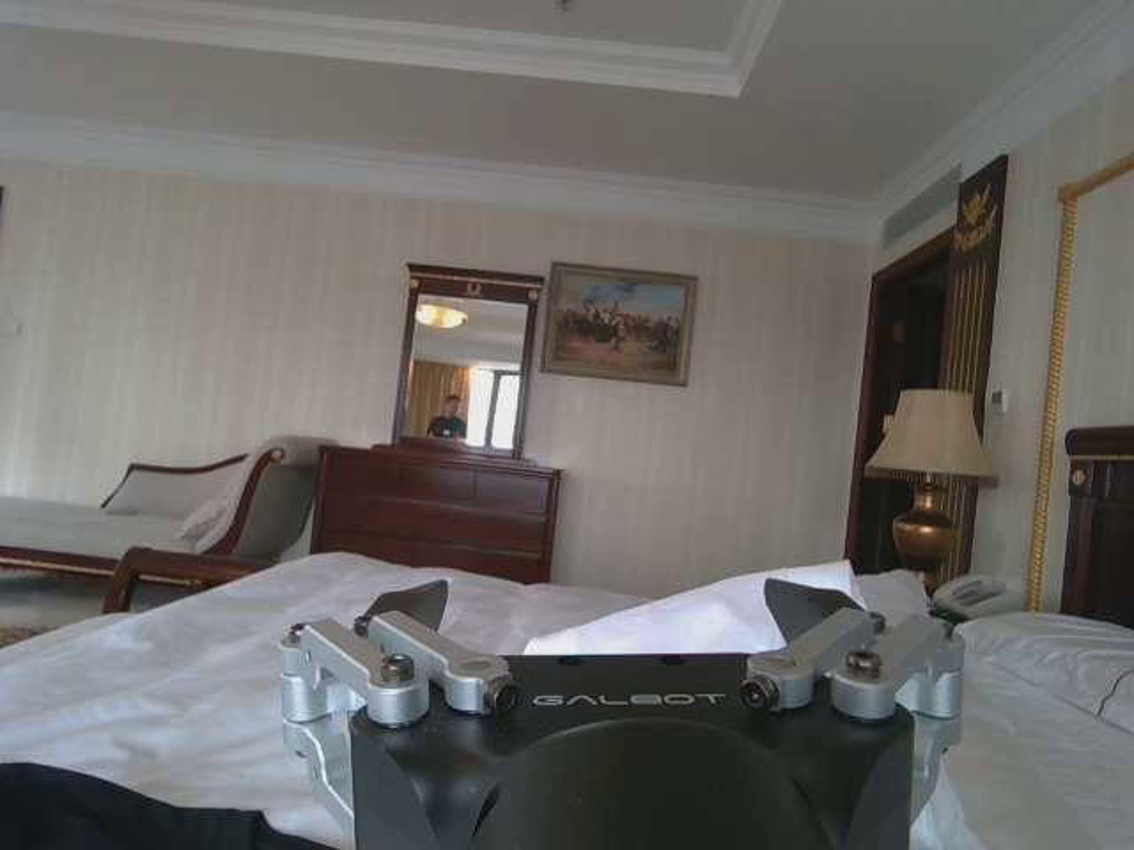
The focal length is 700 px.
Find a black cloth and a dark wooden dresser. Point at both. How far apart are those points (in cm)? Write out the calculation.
Black cloth: pixel (54, 810), depth ≈ 46.0 cm
Dark wooden dresser: pixel (399, 505), depth ≈ 326.7 cm
Gap across the image ≈ 45.4 cm
Depth gap = 326.7 - 46.0 = 280.7 cm
Total distance = √(gap across the image² + depth gap²) = √(45.4² + 280.7²) = 284.3 cm
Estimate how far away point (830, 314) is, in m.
3.720
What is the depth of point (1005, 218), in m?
2.535
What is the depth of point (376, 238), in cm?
376.1
